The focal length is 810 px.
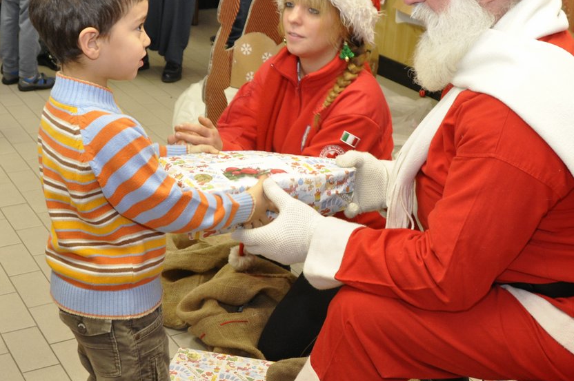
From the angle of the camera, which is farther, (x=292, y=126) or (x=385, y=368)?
(x=292, y=126)

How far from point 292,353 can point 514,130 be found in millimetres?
1145

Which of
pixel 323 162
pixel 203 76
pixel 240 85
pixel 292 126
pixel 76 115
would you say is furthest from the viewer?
pixel 203 76

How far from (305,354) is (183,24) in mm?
3327

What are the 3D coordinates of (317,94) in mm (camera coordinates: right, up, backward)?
(96, 306, -2539)

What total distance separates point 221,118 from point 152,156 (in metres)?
1.18

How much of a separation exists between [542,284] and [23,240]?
7.06ft

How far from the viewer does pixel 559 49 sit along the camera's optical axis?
5.51 feet

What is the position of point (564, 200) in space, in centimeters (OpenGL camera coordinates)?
(58, -2, -165)

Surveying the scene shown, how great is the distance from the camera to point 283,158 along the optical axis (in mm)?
2074

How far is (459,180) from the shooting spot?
1.64 meters

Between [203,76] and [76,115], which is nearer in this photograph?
[76,115]

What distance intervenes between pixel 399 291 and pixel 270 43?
2.09 meters

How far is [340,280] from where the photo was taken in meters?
1.78

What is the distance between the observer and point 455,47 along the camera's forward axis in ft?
6.02

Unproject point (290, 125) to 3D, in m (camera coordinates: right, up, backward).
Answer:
(0.01, 0.21, -2.61)

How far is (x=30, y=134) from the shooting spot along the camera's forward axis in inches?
169

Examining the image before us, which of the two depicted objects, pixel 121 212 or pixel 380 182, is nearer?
pixel 121 212

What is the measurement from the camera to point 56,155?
1.60 m

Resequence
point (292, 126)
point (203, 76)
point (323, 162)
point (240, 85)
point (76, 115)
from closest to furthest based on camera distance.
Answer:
point (76, 115) → point (323, 162) → point (292, 126) → point (240, 85) → point (203, 76)

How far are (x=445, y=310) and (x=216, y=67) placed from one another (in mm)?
2075

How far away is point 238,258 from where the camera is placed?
9.00 feet

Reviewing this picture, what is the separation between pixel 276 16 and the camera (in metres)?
3.60
